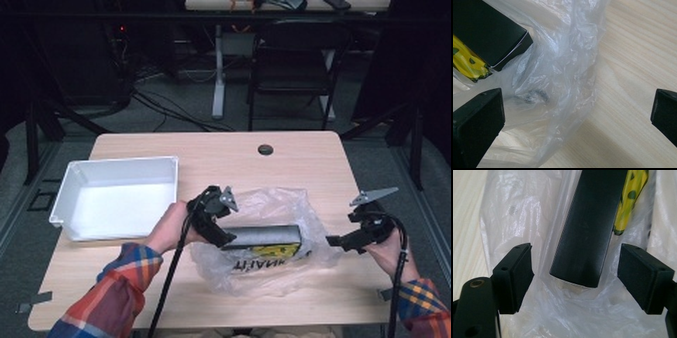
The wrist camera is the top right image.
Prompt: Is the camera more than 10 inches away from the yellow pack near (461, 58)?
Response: No

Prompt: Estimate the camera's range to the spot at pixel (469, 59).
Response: 6.5 inches

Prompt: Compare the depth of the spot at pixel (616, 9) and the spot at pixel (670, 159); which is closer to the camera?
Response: The spot at pixel (670, 159)

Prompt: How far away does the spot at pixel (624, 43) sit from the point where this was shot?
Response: 7.5 inches

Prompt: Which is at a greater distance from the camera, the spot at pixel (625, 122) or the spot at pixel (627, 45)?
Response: The spot at pixel (627, 45)

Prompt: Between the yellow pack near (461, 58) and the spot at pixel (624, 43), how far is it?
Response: 7.6 inches

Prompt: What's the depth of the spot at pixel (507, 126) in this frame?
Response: 6.7 inches

